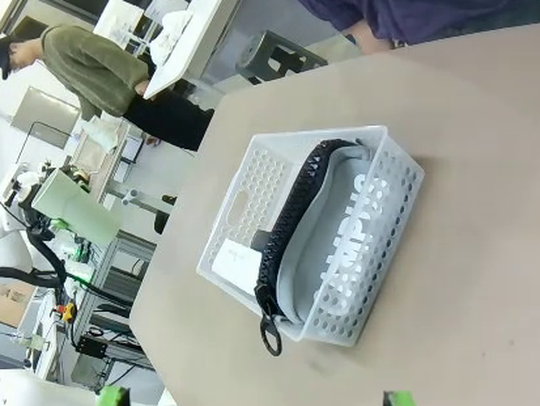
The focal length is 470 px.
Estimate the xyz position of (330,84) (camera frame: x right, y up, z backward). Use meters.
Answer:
(0.093, 0.182, -0.709)

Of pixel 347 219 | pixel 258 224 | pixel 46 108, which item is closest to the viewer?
pixel 347 219

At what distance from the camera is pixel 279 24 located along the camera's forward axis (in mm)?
2961

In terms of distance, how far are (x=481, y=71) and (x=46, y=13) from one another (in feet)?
17.359

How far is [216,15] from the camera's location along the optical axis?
1.750 metres

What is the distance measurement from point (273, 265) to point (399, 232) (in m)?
0.130

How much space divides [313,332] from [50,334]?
7.549 feet

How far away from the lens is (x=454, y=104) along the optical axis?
1.540 feet

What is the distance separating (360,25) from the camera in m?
0.633

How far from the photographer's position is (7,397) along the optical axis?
2.353ft

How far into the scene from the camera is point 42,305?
8.568 ft

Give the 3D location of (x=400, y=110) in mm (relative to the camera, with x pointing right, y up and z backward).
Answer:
(155, 111, -543)

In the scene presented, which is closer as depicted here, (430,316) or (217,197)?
(430,316)

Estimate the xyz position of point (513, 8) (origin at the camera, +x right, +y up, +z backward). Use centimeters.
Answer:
(28.8, 23.3, -47.6)

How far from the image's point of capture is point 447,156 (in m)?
0.451

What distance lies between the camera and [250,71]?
7.723 feet

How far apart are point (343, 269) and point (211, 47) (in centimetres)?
151.4

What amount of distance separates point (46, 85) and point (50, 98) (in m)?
0.164

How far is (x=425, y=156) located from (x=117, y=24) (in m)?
4.554

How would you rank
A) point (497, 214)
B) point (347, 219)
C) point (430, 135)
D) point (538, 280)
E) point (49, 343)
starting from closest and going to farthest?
1. point (538, 280)
2. point (497, 214)
3. point (347, 219)
4. point (430, 135)
5. point (49, 343)

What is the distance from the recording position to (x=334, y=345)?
0.476m

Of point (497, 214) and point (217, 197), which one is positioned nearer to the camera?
point (497, 214)
